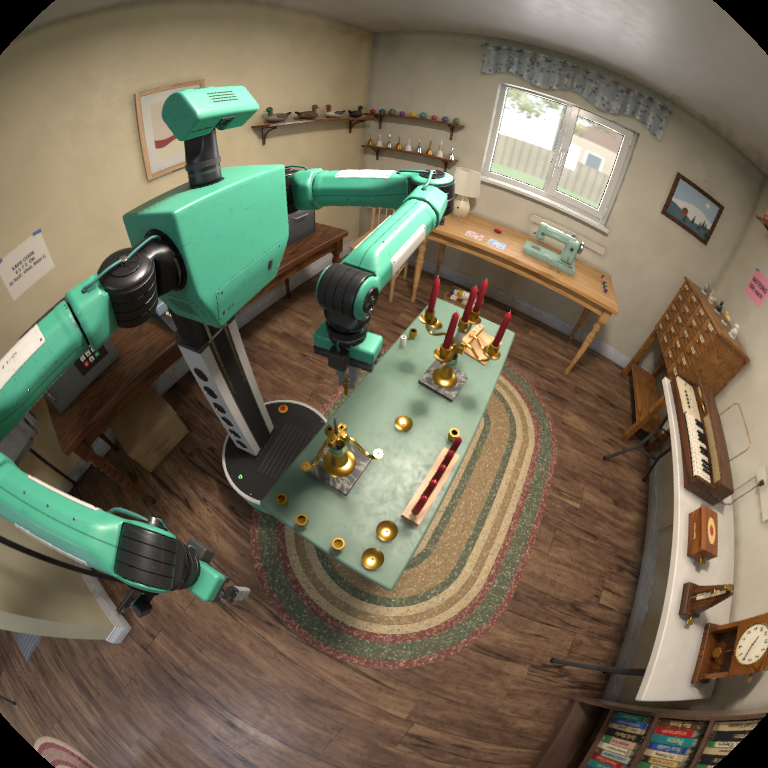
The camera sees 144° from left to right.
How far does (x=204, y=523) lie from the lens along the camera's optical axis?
1310 millimetres

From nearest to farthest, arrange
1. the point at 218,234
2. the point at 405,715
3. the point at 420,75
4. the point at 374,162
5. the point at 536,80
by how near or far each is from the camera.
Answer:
the point at 218,234 → the point at 405,715 → the point at 536,80 → the point at 420,75 → the point at 374,162

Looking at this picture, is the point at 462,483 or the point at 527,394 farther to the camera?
the point at 527,394

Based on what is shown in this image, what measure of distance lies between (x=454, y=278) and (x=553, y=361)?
1283mm

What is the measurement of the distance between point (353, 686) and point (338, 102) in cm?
380.7

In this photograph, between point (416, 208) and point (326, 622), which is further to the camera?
point (326, 622)

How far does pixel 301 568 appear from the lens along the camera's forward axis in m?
1.25

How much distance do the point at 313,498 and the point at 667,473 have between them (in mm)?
2387

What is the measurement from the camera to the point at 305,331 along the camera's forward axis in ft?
7.48

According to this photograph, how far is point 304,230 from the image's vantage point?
168.9 centimetres

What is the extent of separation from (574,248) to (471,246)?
762 millimetres

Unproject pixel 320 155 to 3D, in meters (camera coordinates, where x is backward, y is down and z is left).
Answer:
(-1.993, -1.892, 0.526)

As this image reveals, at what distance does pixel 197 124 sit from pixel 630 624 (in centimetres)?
267.0

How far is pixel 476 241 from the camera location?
1.92 meters

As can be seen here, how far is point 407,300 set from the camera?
2644 mm

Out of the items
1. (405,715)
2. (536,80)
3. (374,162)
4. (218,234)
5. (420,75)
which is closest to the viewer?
(218,234)

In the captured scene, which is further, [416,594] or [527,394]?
[527,394]

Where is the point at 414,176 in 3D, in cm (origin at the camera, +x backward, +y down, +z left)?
(-55.0, -44.7, -6.6)

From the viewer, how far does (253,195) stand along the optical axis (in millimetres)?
498

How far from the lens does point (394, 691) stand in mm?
884

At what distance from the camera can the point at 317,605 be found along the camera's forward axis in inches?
44.88

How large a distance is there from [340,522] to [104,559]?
56.4cm

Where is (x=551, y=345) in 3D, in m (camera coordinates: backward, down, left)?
(-2.469, -0.350, -1.522)
